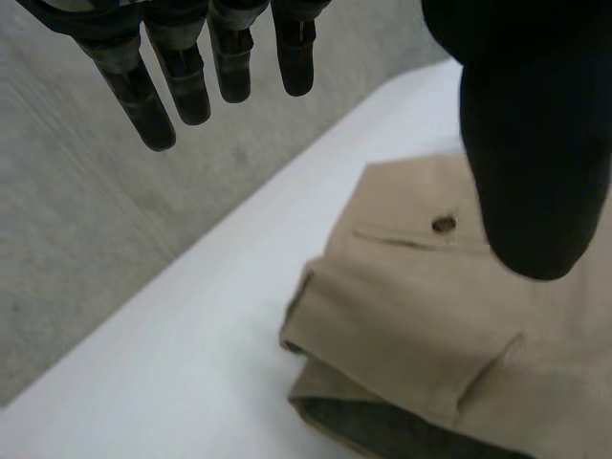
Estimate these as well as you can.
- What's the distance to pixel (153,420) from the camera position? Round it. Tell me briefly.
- Pixel (153,420) lies at roughly 13 inches from the camera.
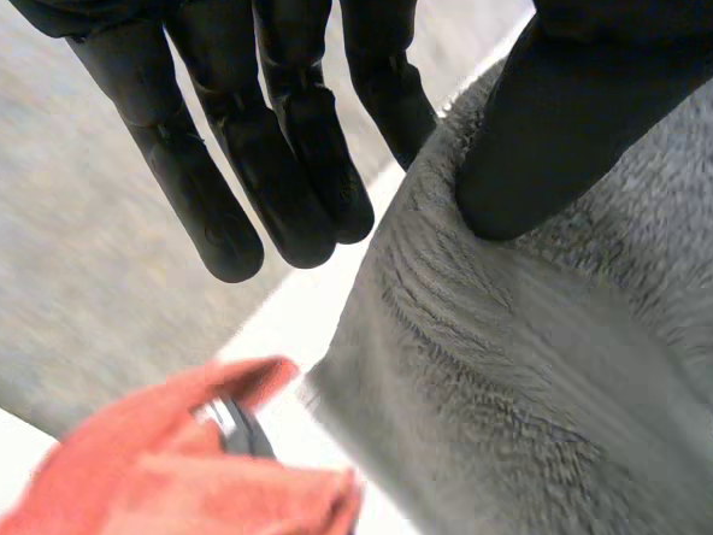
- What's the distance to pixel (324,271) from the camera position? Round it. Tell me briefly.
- Pixel (324,271) lies at roughly 24 inches from the camera.
